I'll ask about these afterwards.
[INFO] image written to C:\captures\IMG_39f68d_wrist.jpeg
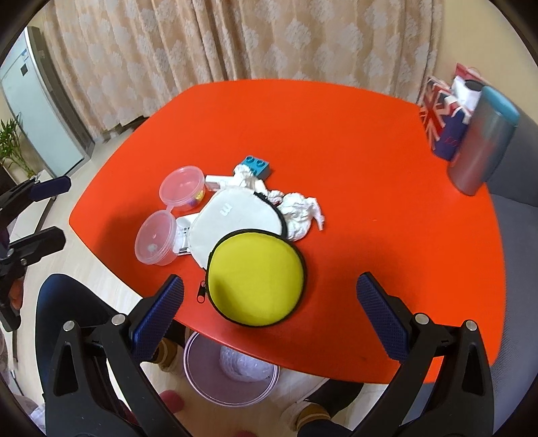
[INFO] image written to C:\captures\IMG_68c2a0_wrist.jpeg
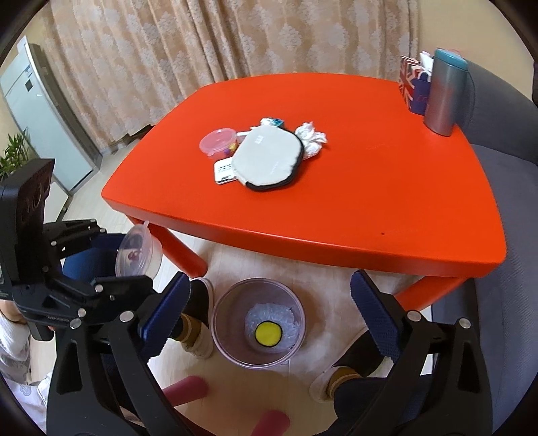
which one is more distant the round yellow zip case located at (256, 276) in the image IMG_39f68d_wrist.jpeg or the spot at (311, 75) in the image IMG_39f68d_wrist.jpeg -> the spot at (311, 75) in the image IMG_39f68d_wrist.jpeg
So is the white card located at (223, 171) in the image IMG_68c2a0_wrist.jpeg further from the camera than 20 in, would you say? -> no
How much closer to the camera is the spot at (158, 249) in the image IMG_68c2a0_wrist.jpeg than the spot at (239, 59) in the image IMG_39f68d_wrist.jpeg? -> 29.1 in
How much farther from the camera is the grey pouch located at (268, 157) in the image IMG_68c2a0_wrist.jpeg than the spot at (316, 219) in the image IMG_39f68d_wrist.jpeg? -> 2.0 in
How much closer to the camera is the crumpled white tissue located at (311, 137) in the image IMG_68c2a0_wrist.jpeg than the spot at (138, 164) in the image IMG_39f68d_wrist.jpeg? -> 2.2 in
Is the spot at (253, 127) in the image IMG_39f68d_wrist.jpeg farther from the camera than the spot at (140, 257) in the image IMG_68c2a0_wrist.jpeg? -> yes
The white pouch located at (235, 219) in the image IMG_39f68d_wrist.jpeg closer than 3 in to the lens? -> no
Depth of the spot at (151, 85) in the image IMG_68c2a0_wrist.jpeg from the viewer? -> about 42.9 in
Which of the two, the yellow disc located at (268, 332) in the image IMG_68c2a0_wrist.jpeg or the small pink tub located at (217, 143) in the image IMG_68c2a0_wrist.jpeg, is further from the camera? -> the yellow disc
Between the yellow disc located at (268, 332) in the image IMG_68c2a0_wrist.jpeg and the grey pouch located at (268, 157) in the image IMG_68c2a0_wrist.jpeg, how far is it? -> about 19.0 in
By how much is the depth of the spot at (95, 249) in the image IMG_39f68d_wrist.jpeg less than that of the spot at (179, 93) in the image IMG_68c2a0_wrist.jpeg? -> 36.6 in
